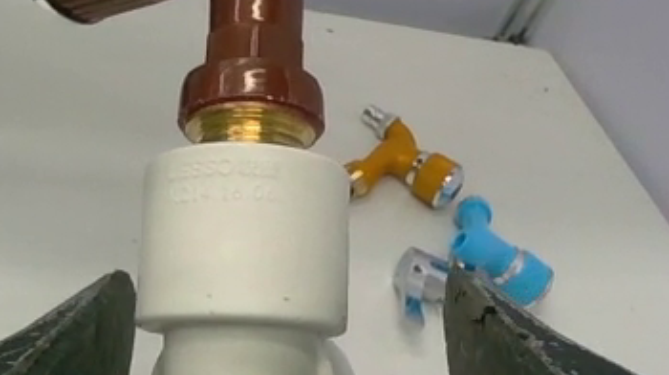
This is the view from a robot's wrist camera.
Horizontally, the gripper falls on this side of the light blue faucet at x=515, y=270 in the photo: left
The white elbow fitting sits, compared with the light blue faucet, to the left in the photo.
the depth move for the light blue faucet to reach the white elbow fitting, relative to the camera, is closer
